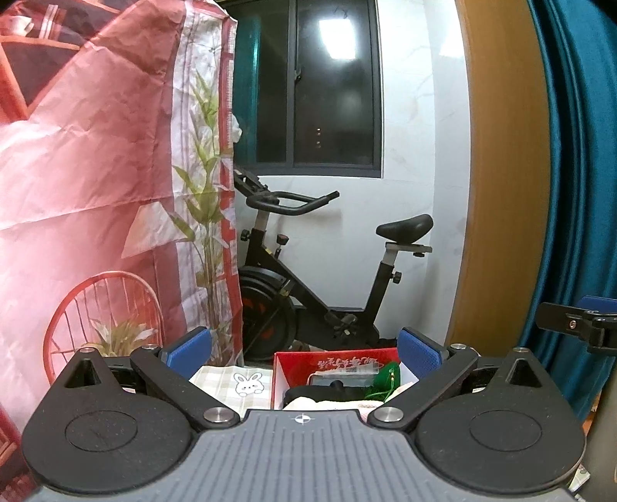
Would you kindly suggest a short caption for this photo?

Gripper facing a table and exercise bike

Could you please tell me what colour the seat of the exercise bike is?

The seat is black.

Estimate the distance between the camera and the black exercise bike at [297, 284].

1308 mm

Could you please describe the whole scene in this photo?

A gripper with blue pads reaches towards an open red box of assorted items on a table with a light cloth. Behind it, a black exercise bike stands by a pale wall beneath a dark-framed window. A red printed backdrop hangs on the left, and a teal curtain hangs on the right.

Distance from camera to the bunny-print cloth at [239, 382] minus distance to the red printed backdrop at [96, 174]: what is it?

199 mm

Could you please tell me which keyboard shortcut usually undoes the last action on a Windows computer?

Ctrl + Z

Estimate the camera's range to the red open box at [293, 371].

609 mm

